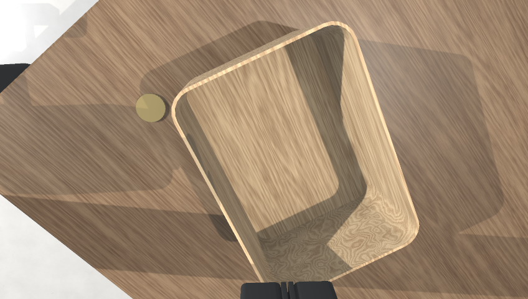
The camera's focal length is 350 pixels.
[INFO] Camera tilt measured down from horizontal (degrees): 73 deg
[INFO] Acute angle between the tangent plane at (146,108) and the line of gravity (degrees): 90 deg
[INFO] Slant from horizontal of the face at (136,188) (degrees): 0 deg
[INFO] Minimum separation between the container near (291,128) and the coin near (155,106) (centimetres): 1.5 cm
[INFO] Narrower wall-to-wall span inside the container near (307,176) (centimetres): 10.3 cm
